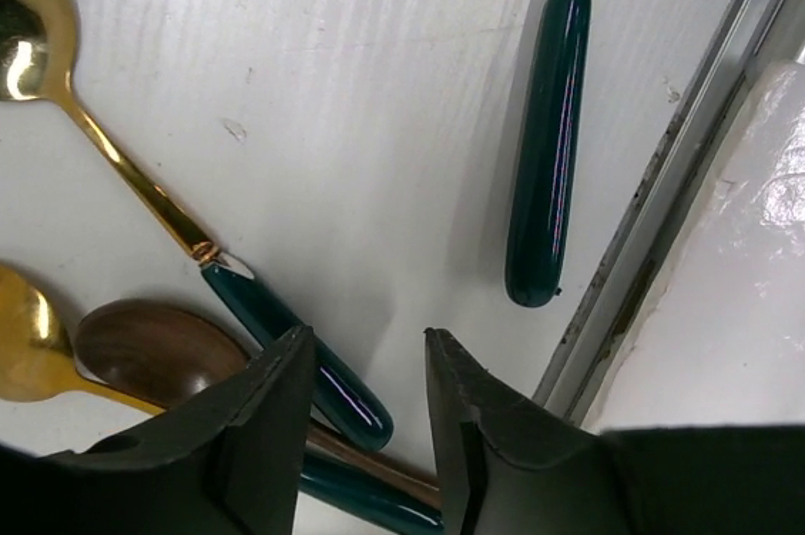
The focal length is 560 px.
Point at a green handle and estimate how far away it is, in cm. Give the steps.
Pixel: (540, 214)
Endpoints: (521, 143), (574, 150)
Size in the image = √((574 - 521)² + (150 - 143)²) = 53 px
Real size ≈ 1.3 cm
Distance from the camera = focal length · real size / size in the image = 560 · 1.3 / 53 = 13.7 cm
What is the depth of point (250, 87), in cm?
13.9
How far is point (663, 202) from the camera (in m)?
0.171
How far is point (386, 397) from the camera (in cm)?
18.5
